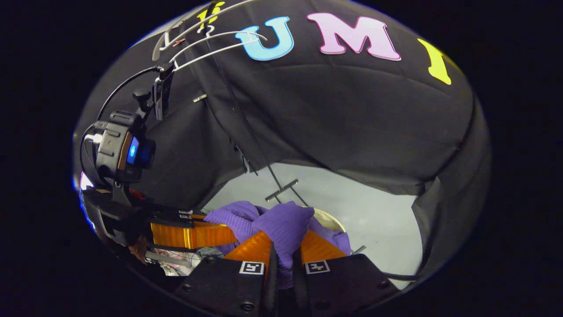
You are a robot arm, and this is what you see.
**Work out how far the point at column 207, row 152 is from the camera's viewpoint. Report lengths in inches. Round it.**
Roughly 40 inches

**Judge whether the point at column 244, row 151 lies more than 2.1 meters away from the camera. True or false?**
False

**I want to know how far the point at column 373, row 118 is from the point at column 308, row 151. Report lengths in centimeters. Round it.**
Roughly 48 centimeters

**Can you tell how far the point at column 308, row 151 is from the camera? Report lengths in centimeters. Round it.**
Roughly 91 centimeters

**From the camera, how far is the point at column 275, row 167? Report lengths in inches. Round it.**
Roughly 43 inches

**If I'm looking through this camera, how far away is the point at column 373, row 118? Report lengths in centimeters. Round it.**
Roughly 53 centimeters

